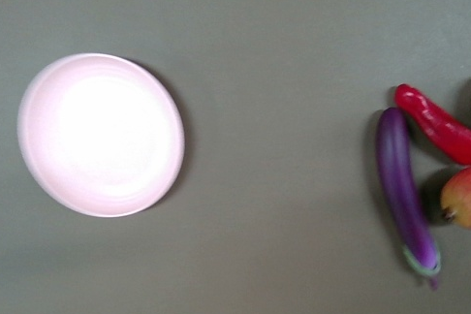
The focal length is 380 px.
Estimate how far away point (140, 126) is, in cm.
47.0
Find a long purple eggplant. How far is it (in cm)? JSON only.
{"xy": [422, 254], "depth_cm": 48.8}
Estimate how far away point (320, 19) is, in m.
0.445
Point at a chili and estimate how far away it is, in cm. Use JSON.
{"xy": [467, 147], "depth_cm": 45.0}
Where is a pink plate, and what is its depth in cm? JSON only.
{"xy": [101, 135], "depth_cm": 47.4}
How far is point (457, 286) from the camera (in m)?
0.530
